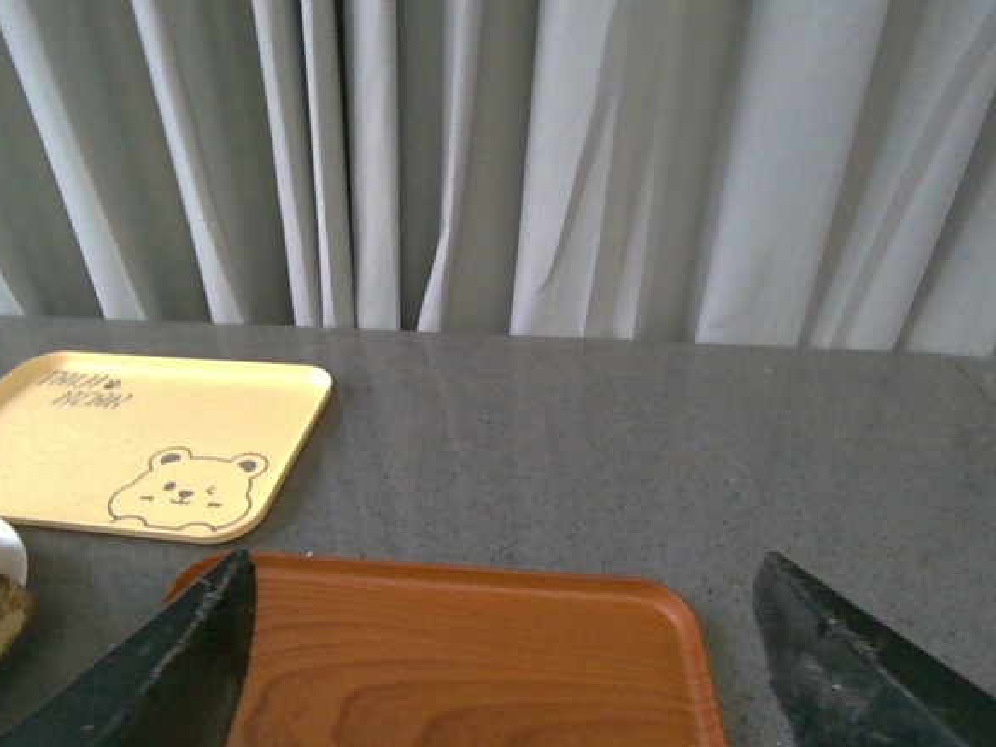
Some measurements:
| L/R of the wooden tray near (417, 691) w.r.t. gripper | Left |
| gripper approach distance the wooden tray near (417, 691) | 157 mm |
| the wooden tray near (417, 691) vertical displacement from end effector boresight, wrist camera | 228 mm down |
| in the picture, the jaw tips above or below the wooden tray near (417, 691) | Above |
